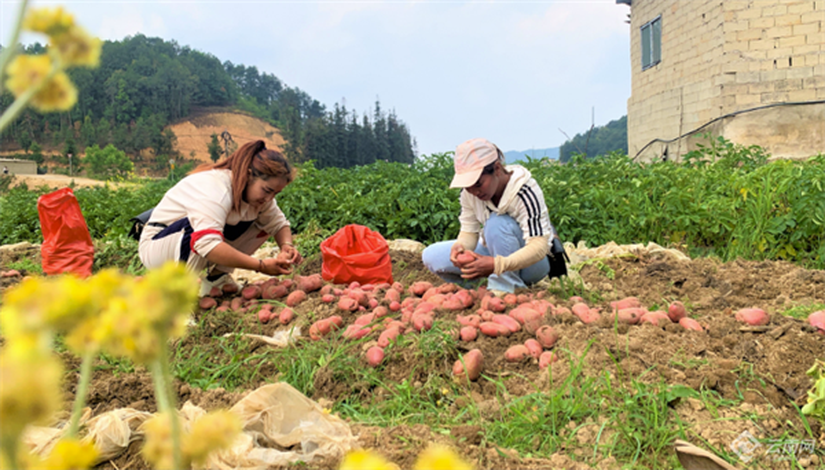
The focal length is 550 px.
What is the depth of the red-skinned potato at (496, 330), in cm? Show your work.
Endpoints: (478, 325), (510, 334)
Real size ≈ 13.4 cm
Size in pixels = √((510 - 478)² + (334 - 325)²) = 33 px
Distance = focal length × real size / size in pixels = 550 × 13.4 / 33 = 223.3 cm
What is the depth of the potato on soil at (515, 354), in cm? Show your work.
Endpoints: (504, 357), (529, 350)
Real size ≈ 9.8 cm
Size in pixels = √((529 - 504)² + (357 - 350)²) = 26 px
Distance = focal length × real size / size in pixels = 550 × 9.8 / 26 = 207.3 cm
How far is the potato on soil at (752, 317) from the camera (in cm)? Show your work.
Endpoints: (734, 316), (769, 316)
Real size ≈ 13.9 cm
Size in pixels = 769 - 734 = 35 px
Distance = focal length × real size / size in pixels = 550 × 13.9 / 35 = 218.4 cm
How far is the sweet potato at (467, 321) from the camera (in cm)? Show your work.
Endpoints: (456, 318), (480, 321)
Real size ≈ 10.2 cm
Size in pixels = √((480 - 456)² + (321 - 318)²) = 24 px
Distance = focal length × real size / size in pixels = 550 × 10.2 / 24 = 233.8 cm
